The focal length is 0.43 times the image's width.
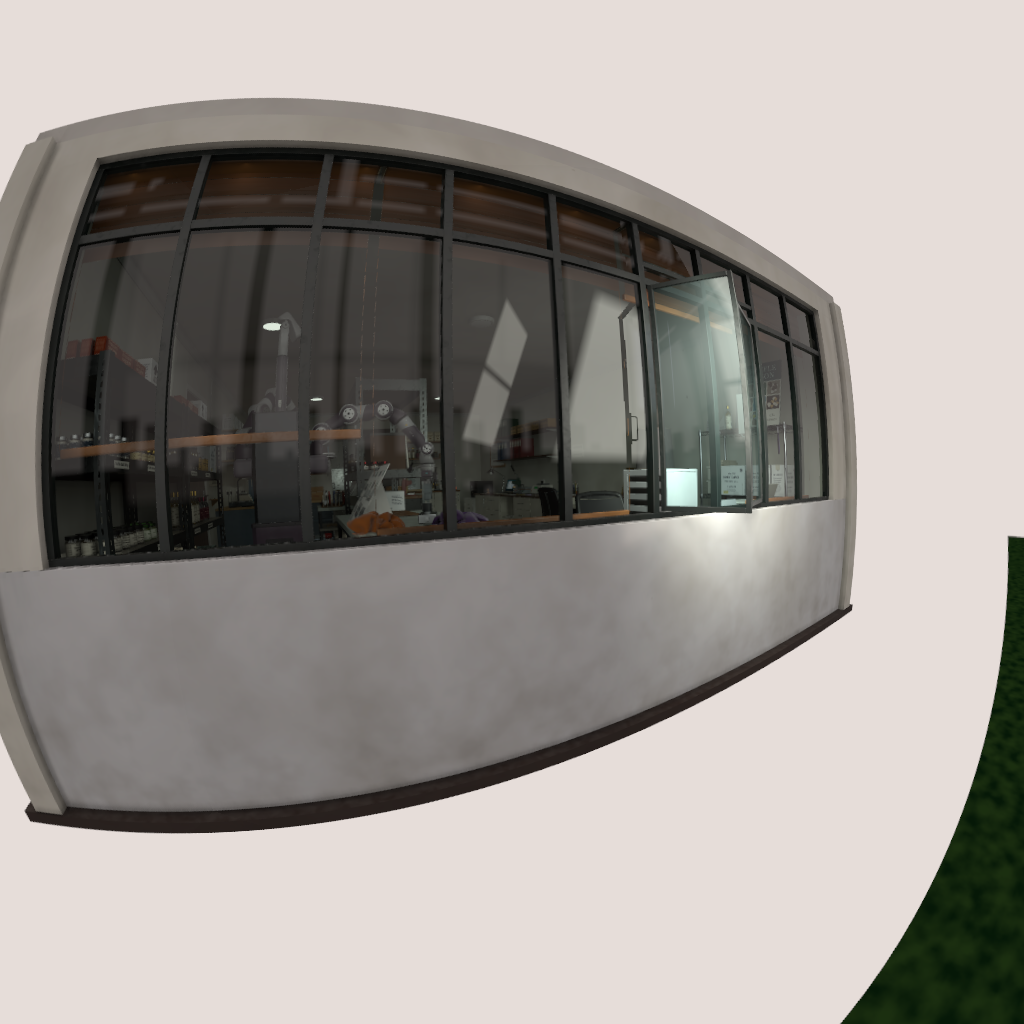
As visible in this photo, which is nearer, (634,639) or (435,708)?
(435,708)

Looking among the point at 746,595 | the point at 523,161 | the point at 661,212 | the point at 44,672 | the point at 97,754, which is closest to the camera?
the point at 44,672

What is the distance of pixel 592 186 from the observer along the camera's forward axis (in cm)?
152.2

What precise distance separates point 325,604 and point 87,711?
0.94 meters

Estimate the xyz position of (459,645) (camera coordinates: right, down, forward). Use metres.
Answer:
(-0.170, 0.431, 1.379)

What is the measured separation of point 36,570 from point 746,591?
295.7 cm

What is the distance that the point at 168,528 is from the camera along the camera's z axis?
3.280 ft

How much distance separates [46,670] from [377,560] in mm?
1211

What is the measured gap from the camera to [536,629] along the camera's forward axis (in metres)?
1.50

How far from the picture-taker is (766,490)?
85.37 inches

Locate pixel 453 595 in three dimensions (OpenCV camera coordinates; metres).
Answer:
(-0.183, 0.262, 1.361)

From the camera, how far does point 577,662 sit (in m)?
1.59

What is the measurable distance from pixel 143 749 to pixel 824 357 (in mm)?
4186

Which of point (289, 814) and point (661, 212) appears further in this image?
point (661, 212)

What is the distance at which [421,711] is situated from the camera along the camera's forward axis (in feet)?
4.36

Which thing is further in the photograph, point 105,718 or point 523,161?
point 523,161

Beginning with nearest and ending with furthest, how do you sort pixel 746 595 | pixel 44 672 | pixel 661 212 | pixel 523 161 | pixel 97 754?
pixel 44 672, pixel 97 754, pixel 523 161, pixel 661 212, pixel 746 595

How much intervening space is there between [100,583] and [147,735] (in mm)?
495

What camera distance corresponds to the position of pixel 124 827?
791 mm

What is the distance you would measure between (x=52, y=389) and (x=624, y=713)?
2439mm

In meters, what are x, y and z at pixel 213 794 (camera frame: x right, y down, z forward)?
(-0.980, 0.927, 1.008)

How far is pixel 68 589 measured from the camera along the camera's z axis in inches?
31.89

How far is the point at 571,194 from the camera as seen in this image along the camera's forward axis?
151.5 centimetres
